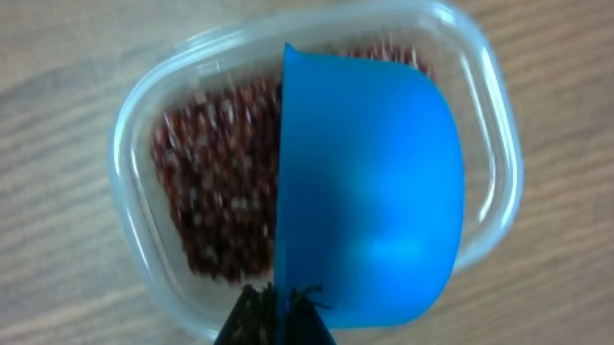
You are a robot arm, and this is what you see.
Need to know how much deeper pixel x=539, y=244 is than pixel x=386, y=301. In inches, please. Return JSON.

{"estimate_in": 6.4}

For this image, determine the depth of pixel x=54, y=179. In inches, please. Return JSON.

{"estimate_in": 8.3}

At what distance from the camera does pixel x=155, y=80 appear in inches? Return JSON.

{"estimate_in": 5.9}

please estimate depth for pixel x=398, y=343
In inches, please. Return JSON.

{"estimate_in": 10.1}

